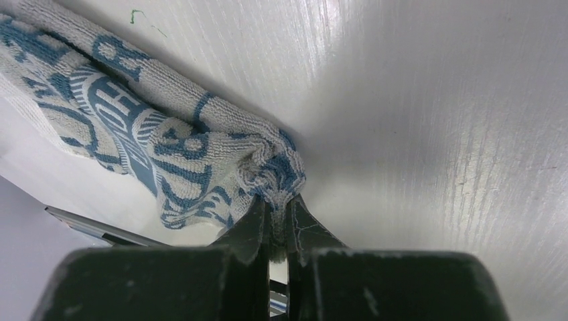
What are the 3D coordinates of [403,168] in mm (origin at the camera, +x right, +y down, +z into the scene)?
(52, 3, 125)

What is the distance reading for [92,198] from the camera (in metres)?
0.392

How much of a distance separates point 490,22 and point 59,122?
0.697 feet

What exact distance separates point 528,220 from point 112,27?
0.650 ft

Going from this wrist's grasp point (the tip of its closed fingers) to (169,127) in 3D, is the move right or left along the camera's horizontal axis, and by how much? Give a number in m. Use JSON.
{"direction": "left", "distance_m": 0.051}

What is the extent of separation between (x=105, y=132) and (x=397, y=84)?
0.159 metres

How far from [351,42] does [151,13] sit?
8.0 centimetres

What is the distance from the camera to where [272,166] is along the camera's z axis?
132 millimetres

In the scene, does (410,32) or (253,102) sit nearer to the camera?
(410,32)

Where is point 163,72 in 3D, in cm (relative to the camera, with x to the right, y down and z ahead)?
(-5.3, -4.0, 12.8)

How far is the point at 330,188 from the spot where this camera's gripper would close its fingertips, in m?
0.029

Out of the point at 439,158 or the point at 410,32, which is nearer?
the point at 410,32

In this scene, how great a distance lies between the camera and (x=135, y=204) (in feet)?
1.066

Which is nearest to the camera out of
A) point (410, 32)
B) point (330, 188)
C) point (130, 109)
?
point (410, 32)

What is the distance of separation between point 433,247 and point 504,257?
3.2 centimetres

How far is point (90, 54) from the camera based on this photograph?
133mm

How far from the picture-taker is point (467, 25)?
77 mm

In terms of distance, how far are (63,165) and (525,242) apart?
1.332 feet

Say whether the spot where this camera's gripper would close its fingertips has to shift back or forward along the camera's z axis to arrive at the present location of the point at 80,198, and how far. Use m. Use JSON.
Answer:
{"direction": "forward", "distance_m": 0.269}

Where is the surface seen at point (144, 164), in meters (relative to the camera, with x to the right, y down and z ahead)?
(-0.079, 0.001, 0.165)

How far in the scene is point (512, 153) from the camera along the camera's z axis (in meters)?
0.100

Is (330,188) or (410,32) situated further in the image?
(330,188)

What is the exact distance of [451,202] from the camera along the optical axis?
0.129m

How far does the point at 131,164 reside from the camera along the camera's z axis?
18.1 cm

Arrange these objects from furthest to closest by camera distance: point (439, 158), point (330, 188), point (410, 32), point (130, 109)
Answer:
point (330, 188) > point (130, 109) > point (439, 158) > point (410, 32)

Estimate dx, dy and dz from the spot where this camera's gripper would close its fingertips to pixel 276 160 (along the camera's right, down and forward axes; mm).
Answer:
(-1, -17, -16)

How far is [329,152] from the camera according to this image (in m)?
0.136
